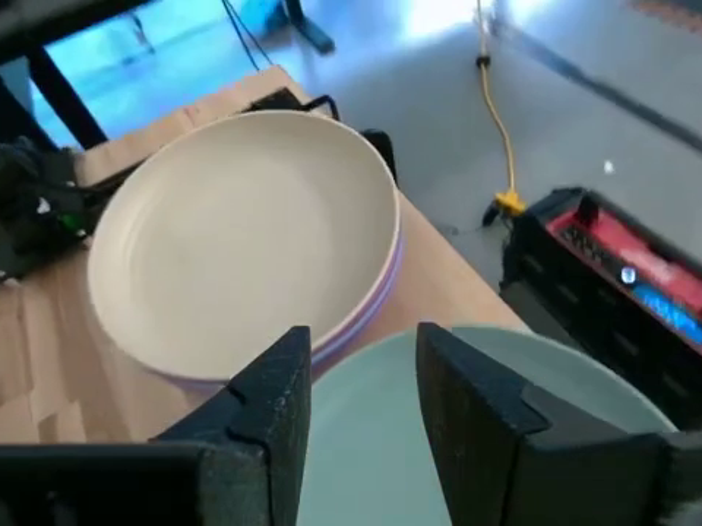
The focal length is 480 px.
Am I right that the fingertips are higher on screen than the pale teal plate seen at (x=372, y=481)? Yes
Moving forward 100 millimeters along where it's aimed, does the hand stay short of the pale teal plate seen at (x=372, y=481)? No
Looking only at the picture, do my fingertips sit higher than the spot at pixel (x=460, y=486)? Yes
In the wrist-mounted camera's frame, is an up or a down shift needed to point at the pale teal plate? Down
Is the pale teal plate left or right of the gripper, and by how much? Right by 14 millimeters
